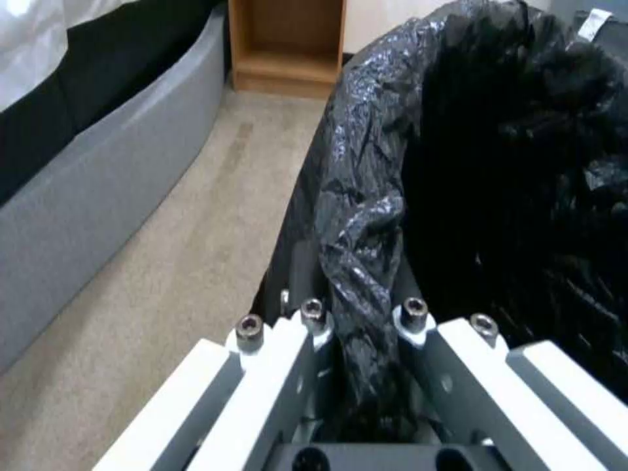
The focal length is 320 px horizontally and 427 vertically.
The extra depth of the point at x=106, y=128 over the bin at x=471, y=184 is 0.371 m.
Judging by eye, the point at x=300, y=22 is 1.340 m from the camera.
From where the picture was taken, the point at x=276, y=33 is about 1.365 m away.
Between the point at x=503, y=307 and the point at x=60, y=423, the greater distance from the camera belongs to the point at x=60, y=423.
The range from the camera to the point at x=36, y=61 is 0.401 m.
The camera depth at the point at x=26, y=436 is 0.431 m.
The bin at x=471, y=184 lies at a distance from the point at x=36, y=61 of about 0.516 m.
